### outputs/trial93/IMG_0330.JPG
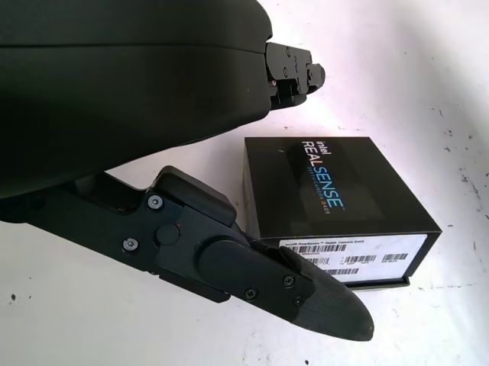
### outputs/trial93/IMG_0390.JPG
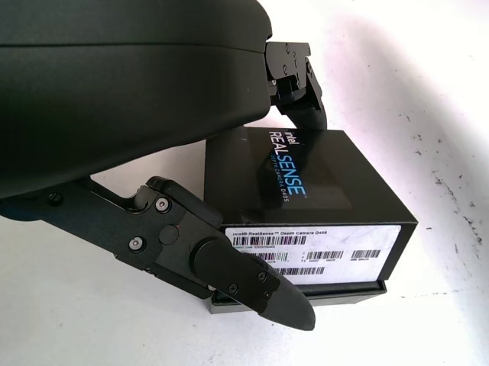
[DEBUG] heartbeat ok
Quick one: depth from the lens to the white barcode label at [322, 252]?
133 mm.
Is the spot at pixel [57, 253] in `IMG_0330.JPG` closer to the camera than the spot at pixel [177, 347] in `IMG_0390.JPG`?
No.
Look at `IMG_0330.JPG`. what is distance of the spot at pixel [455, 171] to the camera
257 mm.
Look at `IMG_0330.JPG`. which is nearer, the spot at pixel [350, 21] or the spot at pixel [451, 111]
The spot at pixel [451, 111].
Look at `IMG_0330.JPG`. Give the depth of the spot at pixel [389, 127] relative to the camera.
274 mm.
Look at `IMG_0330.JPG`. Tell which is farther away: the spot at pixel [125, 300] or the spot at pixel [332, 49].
The spot at pixel [332, 49].
